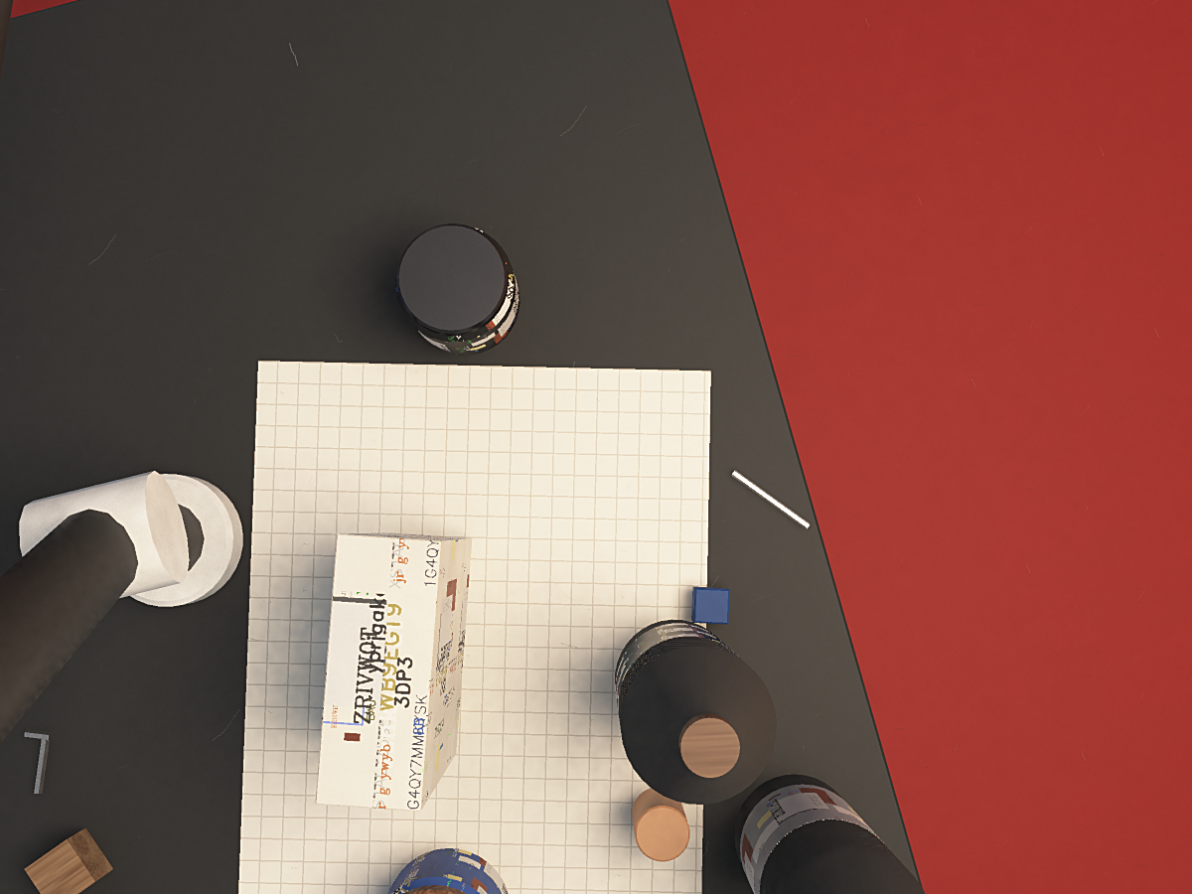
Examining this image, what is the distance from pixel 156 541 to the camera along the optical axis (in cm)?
83.1

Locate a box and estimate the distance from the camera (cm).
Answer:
(392, 669), 80.1 cm

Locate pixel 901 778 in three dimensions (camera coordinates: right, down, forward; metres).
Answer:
(0.431, 0.467, 1.936)

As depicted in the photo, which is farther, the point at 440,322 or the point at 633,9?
the point at 633,9

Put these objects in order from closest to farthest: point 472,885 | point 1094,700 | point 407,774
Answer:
point 407,774 → point 472,885 → point 1094,700

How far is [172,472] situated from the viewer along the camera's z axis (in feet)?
3.329

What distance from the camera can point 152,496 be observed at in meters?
0.846

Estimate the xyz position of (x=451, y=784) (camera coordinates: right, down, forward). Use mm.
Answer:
(-105, 246, 1001)

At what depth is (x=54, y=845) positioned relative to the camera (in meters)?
0.999

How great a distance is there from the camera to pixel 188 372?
1.019 metres

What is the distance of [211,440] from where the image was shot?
3.333 feet

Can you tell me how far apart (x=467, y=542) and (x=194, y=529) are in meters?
0.190

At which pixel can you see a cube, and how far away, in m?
(70, 866), 0.962 m

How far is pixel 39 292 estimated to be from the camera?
1022mm

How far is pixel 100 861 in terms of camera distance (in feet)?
3.240

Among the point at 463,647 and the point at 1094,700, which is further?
the point at 1094,700

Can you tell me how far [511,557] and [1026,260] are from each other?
123.6cm

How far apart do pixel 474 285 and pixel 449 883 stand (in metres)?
0.398

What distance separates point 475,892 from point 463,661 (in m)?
0.170
